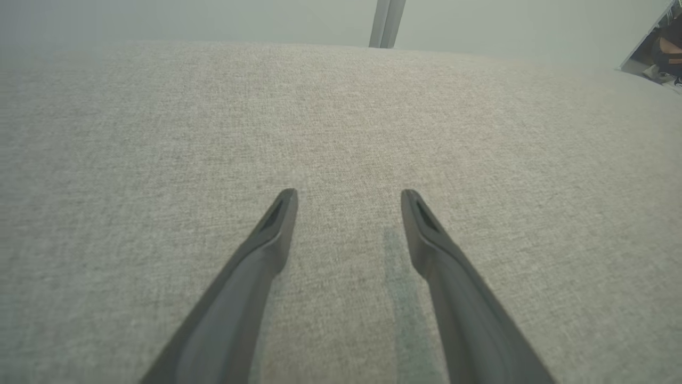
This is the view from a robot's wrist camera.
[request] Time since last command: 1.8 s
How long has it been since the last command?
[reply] 1.8 s
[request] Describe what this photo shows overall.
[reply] A gripper's two open fingers point out over a wide, pale surface with nothing held between them. A light wall or panel with a narrow vertical strip stands behind the surface, and some dark clutter peeks in at the top right corner.
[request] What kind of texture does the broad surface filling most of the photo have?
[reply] Fine, speckled and fabric-like
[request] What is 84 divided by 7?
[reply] 84 divided by 7 is 12.
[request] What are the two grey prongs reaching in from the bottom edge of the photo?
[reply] They are the fingers of the gripper.
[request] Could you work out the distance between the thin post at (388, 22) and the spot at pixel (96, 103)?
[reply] 59.3 cm
